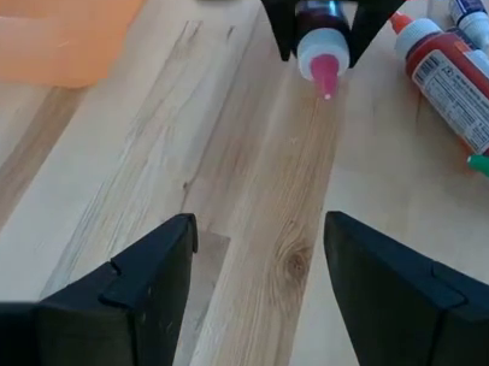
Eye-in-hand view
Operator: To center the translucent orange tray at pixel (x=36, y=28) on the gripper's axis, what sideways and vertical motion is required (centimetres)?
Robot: 12.1cm to the left, then 5.3cm up.
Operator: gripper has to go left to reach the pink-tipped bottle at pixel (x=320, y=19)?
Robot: No.
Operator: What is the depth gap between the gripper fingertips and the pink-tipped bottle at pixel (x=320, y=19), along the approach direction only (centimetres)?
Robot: 12.6cm.
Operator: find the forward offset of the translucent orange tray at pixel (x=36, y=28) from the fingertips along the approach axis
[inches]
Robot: 5.6in.
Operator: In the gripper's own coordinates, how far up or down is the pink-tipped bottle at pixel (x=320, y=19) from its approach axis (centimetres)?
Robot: 5.7cm up.
